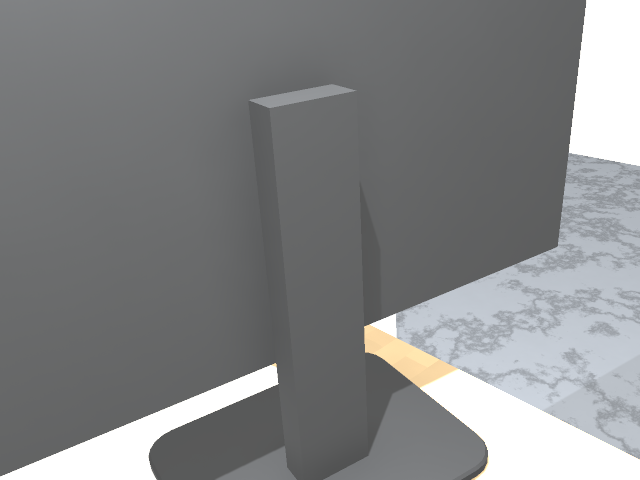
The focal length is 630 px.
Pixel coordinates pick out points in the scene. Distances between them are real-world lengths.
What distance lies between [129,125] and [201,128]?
1.52 inches

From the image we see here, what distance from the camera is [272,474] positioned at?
0.457 metres

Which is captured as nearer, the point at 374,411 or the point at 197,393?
the point at 197,393

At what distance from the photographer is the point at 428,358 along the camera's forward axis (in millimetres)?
588

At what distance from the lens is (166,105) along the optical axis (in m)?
0.324

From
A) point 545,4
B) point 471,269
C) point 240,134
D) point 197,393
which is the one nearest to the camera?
point 240,134

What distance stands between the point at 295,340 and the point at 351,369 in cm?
5.7

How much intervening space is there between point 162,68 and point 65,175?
71 mm

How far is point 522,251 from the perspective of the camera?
52.7 centimetres

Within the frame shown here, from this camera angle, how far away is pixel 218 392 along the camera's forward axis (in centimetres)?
55.9

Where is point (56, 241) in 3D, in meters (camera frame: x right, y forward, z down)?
(-0.133, 0.318, 0.001)

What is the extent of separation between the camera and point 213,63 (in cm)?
33.0

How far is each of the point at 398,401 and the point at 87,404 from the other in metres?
0.258

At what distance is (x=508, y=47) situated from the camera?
1.439 ft

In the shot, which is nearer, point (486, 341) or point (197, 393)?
point (197, 393)

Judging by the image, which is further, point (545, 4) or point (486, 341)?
point (486, 341)

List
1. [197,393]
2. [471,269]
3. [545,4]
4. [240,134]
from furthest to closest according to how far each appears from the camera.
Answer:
[471,269], [545,4], [197,393], [240,134]

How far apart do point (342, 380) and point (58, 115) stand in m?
0.243

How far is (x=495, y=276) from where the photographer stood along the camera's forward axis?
7.991 ft

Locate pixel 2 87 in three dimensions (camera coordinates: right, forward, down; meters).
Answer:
(-0.142, 0.281, -0.068)

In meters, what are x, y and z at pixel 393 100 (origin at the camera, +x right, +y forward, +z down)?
(0.047, 0.401, -0.089)

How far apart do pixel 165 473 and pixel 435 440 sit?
0.202m

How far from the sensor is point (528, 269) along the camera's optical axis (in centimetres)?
247.1
